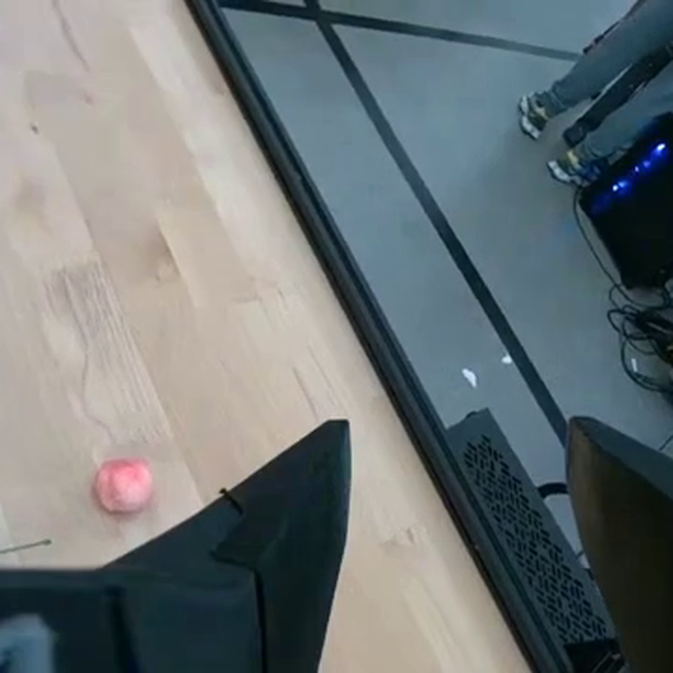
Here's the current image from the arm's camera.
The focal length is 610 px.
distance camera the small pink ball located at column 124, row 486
12.6 inches
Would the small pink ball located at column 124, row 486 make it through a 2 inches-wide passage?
yes
